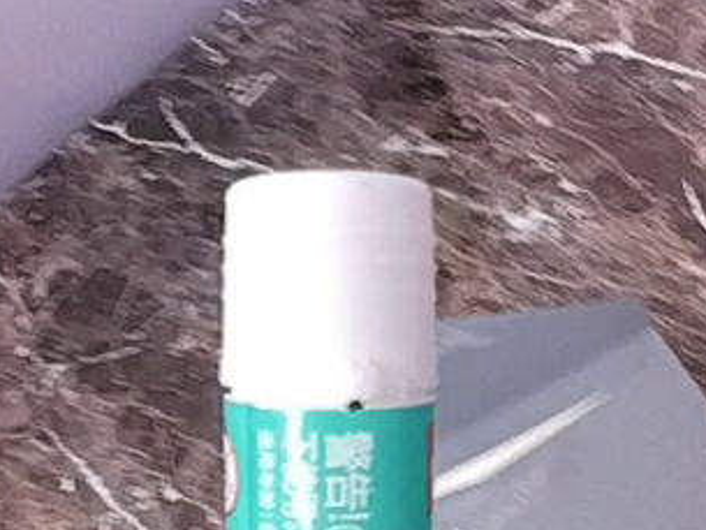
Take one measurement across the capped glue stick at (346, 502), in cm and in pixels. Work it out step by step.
True size ≈ 2.1 cm
Opposite edges: (225, 502), (431, 502)
Size in pixels = 431 − 225 = 206 px
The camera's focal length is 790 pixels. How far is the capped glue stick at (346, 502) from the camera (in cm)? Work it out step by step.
Distance from the camera = focal length × true size ÷ size in pixels = 790 × 2.1 ÷ 206 = 8.1 cm
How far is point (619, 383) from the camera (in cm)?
35.0
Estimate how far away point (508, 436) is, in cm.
35.5
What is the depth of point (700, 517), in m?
0.297
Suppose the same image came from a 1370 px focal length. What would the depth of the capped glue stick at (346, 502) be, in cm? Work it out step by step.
Distance from the camera = focal length × true size ÷ size in pixels = 1370 × 2.1 ÷ 206 = 14.0 cm
